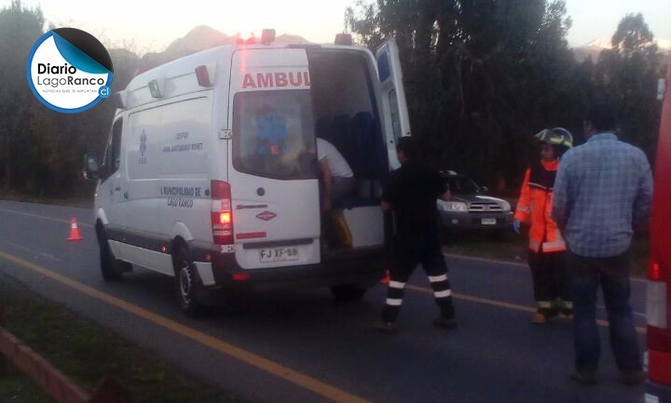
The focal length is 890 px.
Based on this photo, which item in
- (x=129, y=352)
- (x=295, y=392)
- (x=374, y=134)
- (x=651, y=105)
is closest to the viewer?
(x=295, y=392)

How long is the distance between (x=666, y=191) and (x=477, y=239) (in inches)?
554

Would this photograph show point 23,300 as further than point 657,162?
Yes

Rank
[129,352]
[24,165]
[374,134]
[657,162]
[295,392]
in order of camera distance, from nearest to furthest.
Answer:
[657,162] < [295,392] < [129,352] < [374,134] < [24,165]

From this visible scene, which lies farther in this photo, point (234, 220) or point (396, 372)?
point (234, 220)

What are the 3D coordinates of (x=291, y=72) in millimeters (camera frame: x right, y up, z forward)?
(-430, 1258, 8648)

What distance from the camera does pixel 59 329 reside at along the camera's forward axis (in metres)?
8.82

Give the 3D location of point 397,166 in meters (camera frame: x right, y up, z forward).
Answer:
(0.64, 0.37, 9.24)

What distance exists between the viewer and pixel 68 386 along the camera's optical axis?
4.79 m

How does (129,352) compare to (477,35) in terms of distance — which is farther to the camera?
(477,35)

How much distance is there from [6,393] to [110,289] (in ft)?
18.3

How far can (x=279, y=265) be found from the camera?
8.55 metres

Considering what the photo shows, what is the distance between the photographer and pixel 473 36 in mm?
24125

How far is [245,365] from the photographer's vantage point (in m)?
7.53

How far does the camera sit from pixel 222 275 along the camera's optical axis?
27.7ft

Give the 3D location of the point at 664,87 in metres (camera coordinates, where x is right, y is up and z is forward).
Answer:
(1.63, 0.57, 4.41)

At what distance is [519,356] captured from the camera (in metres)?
7.53

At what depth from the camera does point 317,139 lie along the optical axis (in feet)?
29.7

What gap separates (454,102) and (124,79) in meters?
25.9

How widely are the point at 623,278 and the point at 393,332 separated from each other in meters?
2.87

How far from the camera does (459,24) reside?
2425cm

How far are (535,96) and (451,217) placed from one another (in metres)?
8.77

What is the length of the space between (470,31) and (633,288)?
14103mm
